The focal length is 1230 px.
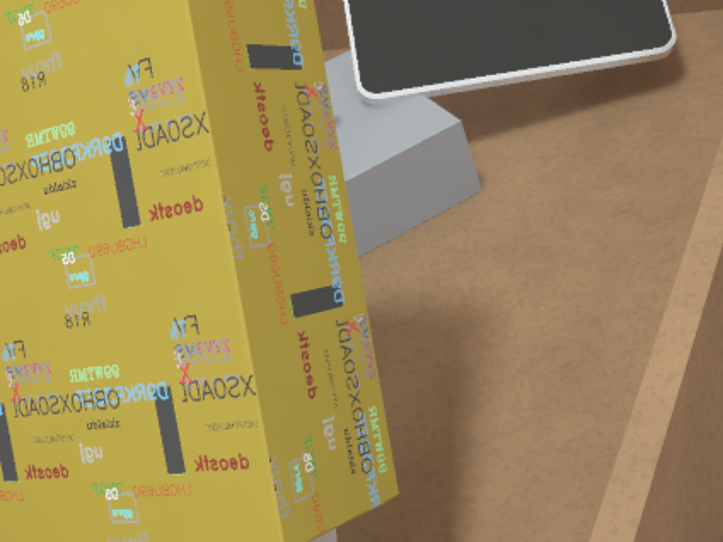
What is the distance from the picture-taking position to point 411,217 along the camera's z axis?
1.912 feet

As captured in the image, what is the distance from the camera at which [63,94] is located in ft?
1.10

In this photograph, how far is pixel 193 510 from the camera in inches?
12.84

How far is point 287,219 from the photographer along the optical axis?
0.33 metres

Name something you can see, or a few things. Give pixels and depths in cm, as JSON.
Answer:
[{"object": "box", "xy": [9, 241], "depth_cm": 35.3}, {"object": "phone", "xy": [507, 21], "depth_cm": 61.3}]

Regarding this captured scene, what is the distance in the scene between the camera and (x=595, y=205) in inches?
21.90

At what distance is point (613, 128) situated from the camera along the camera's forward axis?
603 millimetres

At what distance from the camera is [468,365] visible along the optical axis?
0.49 metres
